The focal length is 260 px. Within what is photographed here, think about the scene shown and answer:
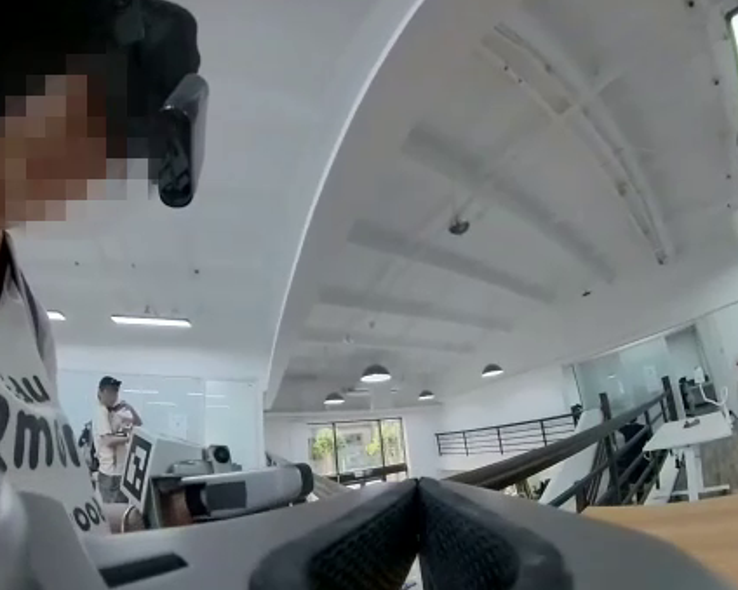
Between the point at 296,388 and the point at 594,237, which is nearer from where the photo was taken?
the point at 594,237

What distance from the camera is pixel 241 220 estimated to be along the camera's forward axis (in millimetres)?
3331

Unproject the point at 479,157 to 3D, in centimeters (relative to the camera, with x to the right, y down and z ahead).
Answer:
(107.9, -147.8, 252.1)

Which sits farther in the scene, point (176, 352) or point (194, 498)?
point (176, 352)

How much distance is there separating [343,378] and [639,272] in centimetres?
800.4

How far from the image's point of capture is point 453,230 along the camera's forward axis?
241.6 centimetres

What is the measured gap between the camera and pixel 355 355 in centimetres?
679.4

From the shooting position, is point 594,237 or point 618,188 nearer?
point 618,188

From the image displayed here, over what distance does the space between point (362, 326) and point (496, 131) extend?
4.306 meters

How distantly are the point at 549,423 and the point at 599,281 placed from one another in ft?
12.430

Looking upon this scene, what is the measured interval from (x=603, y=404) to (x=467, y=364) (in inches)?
157.62

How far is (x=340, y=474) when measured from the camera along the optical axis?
650.6 centimetres

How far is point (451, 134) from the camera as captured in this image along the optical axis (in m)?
2.338

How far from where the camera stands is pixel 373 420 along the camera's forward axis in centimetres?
755.2

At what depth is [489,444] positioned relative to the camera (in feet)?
20.004

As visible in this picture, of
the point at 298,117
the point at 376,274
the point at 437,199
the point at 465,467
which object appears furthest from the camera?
the point at 465,467

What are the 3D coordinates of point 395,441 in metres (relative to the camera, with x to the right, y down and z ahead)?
(0.728, 4.554, 7.394)

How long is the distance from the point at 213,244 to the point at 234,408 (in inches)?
109.40

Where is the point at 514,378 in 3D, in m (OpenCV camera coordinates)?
(4.014, 2.241, 6.305)

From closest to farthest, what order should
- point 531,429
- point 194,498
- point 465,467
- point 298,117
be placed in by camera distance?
1. point 194,498
2. point 298,117
3. point 531,429
4. point 465,467

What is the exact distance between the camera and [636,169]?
1997mm

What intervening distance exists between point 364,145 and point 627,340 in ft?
21.150

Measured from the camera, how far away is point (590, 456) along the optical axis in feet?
10.284
